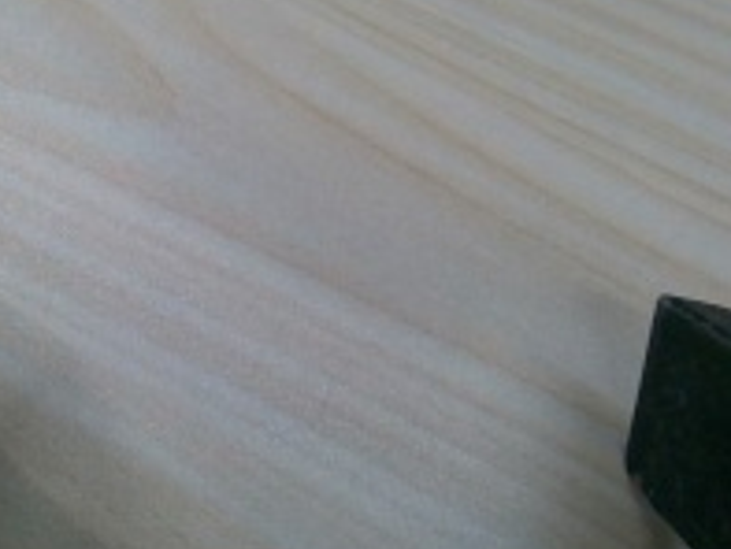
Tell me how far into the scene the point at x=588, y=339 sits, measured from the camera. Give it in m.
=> Looking through the camera, the point at x=588, y=339 is about 0.117 m away.
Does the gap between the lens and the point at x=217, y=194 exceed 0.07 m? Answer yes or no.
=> Yes.
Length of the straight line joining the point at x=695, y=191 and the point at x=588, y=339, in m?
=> The 3D distance between the point at x=695, y=191 and the point at x=588, y=339 comes to 0.033 m.
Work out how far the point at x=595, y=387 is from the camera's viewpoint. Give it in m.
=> The point at x=595, y=387 lies at roughly 0.114 m from the camera.
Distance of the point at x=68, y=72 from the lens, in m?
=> The point at x=68, y=72 sits 0.124 m from the camera.
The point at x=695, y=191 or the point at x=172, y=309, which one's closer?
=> From the camera's viewpoint, the closer of the point at x=172, y=309 and the point at x=695, y=191 is the point at x=172, y=309.
